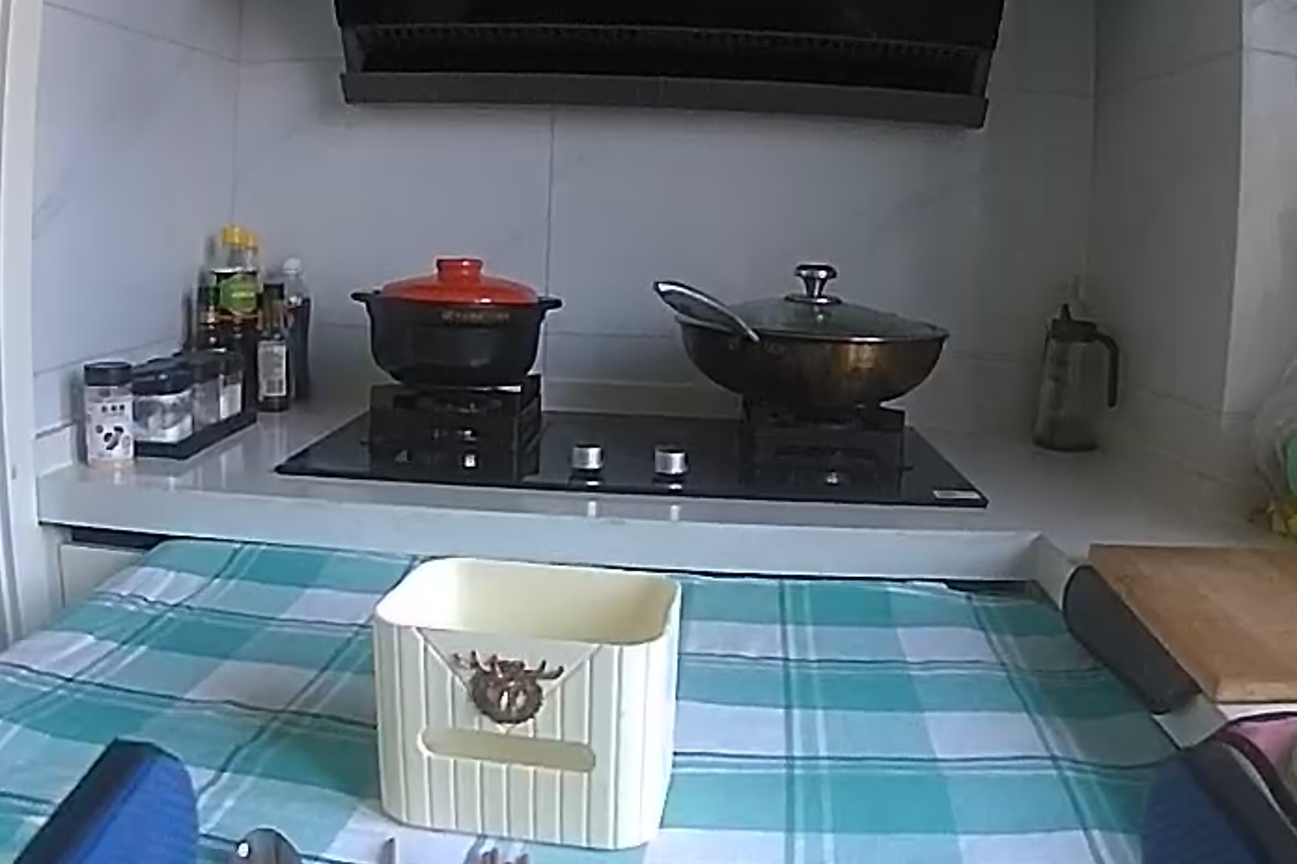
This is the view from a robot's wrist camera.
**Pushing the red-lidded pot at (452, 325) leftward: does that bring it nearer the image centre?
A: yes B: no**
B

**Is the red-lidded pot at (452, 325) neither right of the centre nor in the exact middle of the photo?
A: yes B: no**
A

